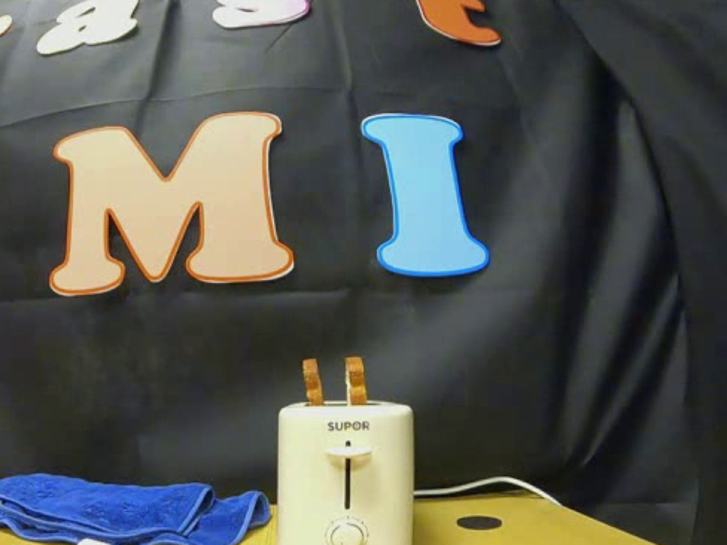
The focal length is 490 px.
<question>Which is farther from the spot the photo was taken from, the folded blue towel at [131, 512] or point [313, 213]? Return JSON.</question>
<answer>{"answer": "point [313, 213]"}</answer>
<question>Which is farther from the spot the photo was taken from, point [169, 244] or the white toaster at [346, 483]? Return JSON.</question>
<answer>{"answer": "point [169, 244]"}</answer>
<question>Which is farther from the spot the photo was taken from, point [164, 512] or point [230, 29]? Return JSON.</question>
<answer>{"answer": "point [230, 29]"}</answer>
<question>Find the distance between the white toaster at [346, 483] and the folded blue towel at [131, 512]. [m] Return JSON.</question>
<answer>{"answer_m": 0.290}</answer>
